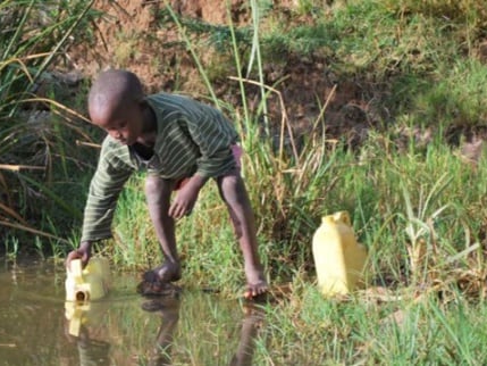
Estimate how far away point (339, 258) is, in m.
5.305
